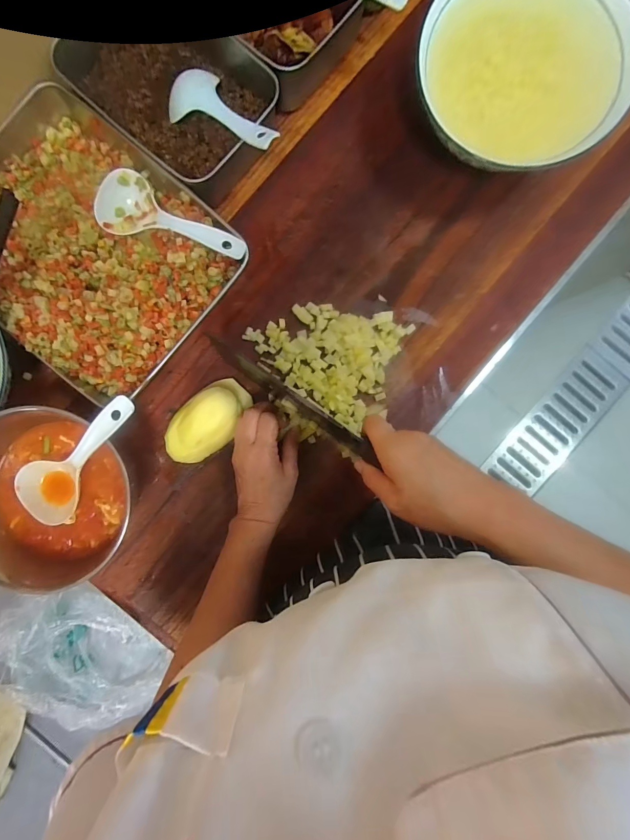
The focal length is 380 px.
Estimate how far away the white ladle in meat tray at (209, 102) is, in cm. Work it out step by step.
Endpoints: (168, 101), (280, 135)
True size ≈ 12.0 cm
Apparent size = √((280 − 168)² + (135 − 101)²) = 117 px
Depth = focal length × true size ÷ apparent size = 380 × 12.0 ÷ 117 = 39.0 cm
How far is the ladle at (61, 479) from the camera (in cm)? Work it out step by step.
Endpoints: (120, 395), (46, 526)
True size ≈ 14.6 cm
Apparent size = √((120 − 46)² + (526 − 395)²) = 150 px
Depth = focal length × true size ÷ apparent size = 380 × 14.6 ÷ 150 = 37.0 cm
